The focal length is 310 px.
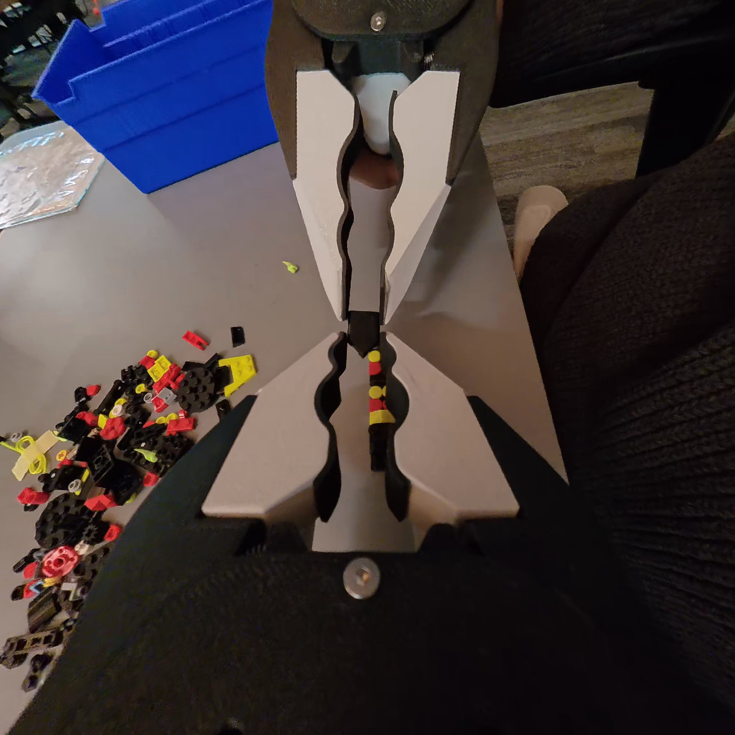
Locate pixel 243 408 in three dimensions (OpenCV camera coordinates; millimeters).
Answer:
(-36, 12, 90)

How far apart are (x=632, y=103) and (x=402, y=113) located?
1.86m

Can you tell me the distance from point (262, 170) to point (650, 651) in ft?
1.35

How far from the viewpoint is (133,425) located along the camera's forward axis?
213 mm

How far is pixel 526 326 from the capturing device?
19.2 cm

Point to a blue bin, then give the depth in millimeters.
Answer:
[159, 99], 286 millimeters

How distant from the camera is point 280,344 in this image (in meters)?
0.23

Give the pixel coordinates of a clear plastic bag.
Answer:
[40,175]

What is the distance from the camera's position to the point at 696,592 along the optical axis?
0.10 metres

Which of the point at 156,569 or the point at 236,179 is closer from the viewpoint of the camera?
the point at 156,569

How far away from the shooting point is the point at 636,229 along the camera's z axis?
0.15 meters

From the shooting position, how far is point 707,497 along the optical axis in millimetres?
97

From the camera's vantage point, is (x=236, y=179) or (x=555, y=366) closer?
(x=555, y=366)

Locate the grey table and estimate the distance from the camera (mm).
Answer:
(159, 258), 299 mm

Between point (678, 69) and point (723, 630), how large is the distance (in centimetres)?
32.3

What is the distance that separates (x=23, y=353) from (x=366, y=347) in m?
0.34

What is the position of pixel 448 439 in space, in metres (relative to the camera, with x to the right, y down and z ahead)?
(0.021, 0.019, 0.081)

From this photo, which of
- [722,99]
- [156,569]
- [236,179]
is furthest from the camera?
[236,179]

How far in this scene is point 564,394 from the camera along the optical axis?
0.16m

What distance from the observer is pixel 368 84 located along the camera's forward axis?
5.65 inches
